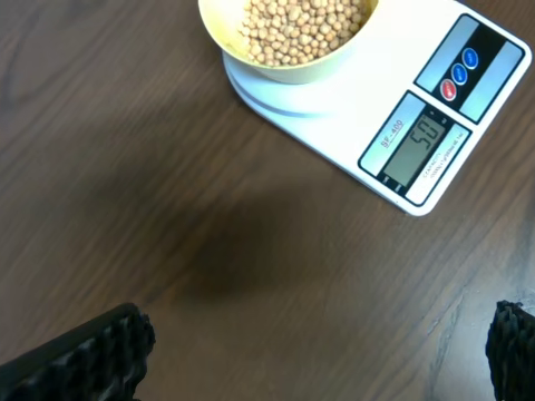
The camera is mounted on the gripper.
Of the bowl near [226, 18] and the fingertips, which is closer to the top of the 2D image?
the bowl near [226, 18]

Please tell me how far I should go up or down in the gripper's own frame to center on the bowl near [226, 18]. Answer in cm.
7.6 cm up

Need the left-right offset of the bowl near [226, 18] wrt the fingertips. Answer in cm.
6.4 cm to the left

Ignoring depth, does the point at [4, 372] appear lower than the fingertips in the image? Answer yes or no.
yes

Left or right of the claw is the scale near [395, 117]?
right

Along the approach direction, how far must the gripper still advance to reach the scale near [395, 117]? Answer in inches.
7.4 in

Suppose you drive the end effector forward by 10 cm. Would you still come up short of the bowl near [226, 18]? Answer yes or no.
yes

